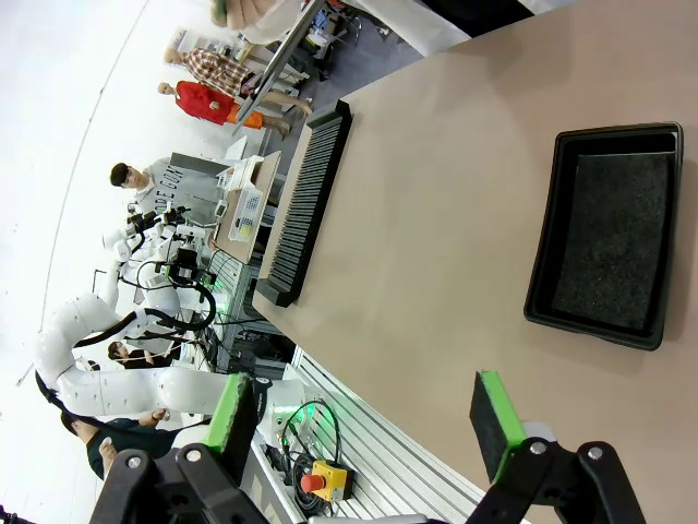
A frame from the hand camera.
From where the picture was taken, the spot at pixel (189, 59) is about three hundred thirty-seven centimetres away.
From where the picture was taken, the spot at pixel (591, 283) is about thirty centimetres away.
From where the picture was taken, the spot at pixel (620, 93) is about thirty-one centimetres away.
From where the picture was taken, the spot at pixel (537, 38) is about forty-two centimetres away.
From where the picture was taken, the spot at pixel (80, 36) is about three hundred thirty-three centimetres away.
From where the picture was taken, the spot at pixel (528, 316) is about thirty-four centimetres away.
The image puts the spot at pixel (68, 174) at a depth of three hundred seventy-six centimetres.
